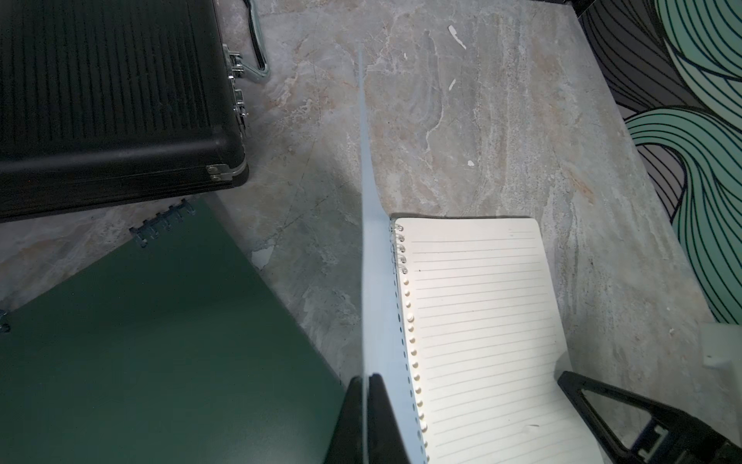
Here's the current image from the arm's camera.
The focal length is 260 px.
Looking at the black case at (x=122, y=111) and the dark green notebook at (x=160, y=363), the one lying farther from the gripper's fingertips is the black case.
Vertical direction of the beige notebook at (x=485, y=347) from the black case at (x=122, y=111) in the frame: down
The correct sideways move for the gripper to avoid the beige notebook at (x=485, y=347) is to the left.
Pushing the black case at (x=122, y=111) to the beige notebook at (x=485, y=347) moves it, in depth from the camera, farther
